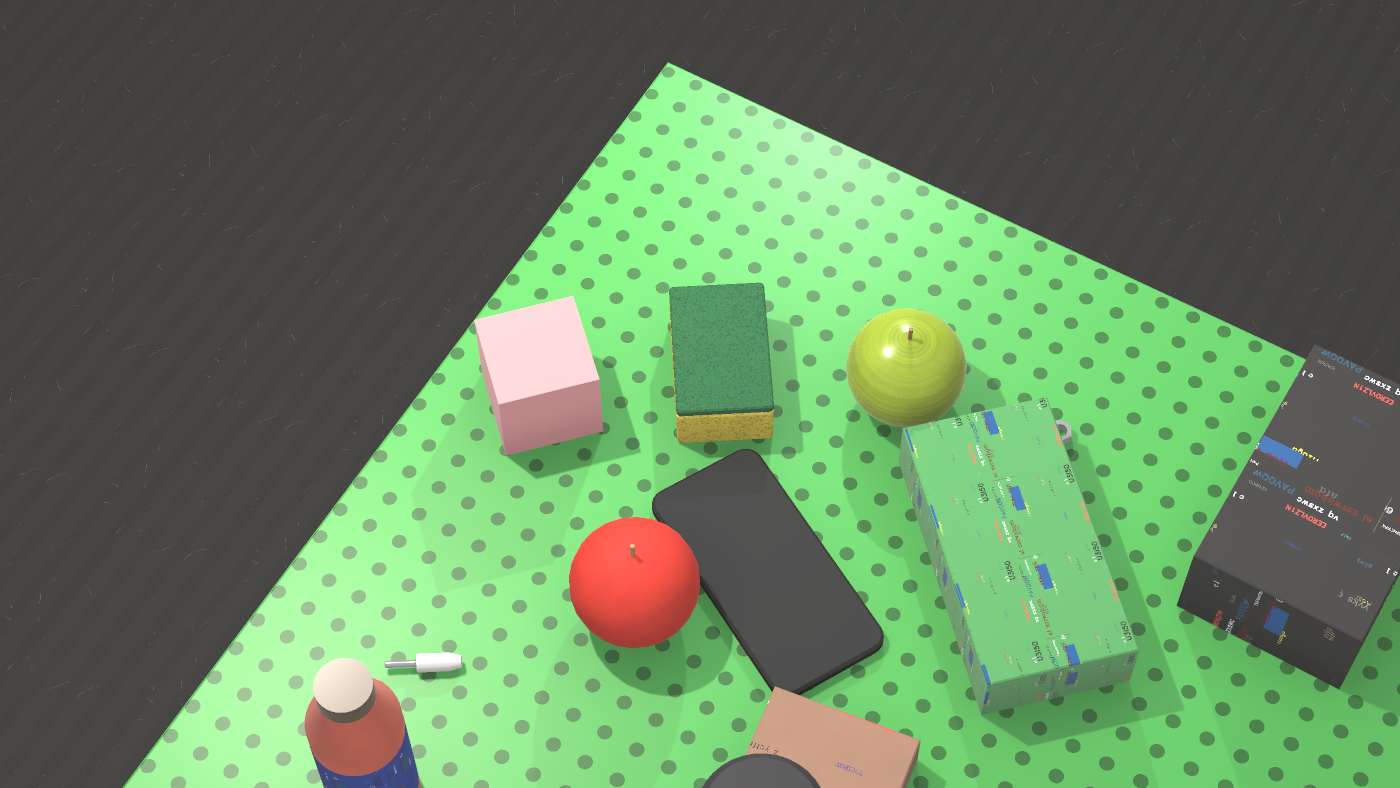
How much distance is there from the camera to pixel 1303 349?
7.688 ft

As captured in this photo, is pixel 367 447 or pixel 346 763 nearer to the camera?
pixel 346 763

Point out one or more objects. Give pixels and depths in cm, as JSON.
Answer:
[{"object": "phone", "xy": [769, 573], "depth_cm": 146.8}, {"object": "sponge", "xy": [721, 362], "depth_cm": 150.6}]

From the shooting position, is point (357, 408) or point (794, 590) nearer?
point (794, 590)

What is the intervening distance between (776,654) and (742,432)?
0.143 m

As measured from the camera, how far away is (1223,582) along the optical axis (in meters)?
1.416

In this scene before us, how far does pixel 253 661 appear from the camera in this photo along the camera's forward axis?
145.1cm

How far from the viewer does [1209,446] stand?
1.519 meters

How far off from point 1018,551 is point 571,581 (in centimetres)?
24.9

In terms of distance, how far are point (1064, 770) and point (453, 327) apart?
1.072m

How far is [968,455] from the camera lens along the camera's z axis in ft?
4.820

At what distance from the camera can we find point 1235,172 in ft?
8.023

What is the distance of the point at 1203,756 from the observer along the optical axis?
4.652 ft

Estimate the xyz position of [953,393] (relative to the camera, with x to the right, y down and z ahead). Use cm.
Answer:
(14.7, 0.0, 149.2)

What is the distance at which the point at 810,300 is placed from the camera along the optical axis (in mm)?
1573

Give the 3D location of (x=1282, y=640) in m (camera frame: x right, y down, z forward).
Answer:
(0.323, 0.137, 1.429)

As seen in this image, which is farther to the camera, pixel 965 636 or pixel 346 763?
pixel 965 636

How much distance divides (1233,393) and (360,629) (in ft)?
1.749
